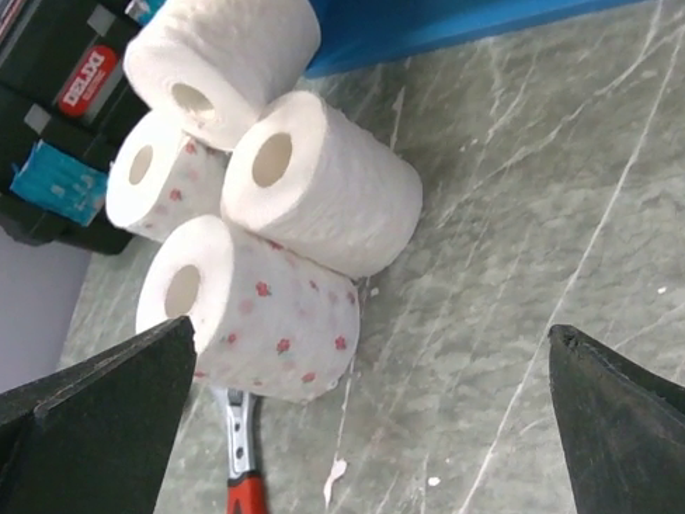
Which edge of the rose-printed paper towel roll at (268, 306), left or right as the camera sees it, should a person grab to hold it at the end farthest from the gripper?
left
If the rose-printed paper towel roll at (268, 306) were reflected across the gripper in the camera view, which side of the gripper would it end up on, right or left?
right
